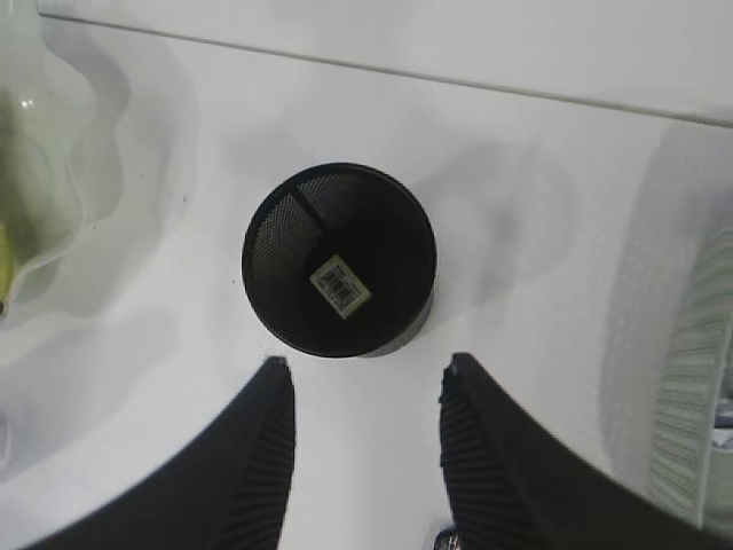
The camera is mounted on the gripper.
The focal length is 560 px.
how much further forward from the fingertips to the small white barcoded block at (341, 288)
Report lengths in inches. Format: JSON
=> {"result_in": 7.5}
